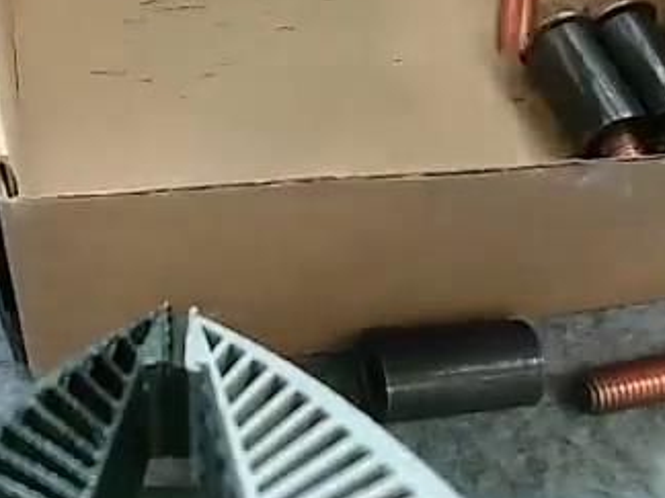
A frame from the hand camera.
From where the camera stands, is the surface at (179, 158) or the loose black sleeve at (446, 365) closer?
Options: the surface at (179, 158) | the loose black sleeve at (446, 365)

the loose black sleeve at (446, 365)

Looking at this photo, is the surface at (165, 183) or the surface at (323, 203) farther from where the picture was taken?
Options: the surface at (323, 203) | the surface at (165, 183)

the surface at (165, 183)

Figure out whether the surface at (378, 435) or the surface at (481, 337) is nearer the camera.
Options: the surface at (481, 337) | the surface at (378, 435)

the surface at (378, 435)

